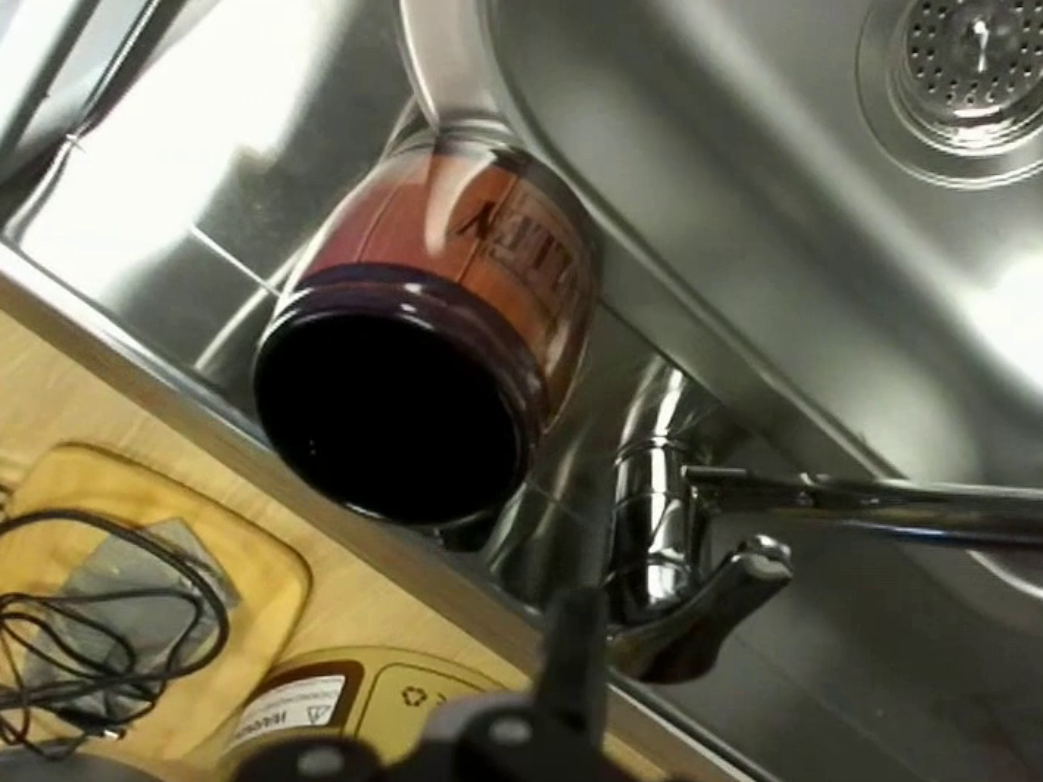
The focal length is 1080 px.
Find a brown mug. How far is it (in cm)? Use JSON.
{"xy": [423, 340], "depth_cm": 30.9}
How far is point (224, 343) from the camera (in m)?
0.435
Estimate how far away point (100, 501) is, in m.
0.456
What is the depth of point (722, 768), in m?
0.514
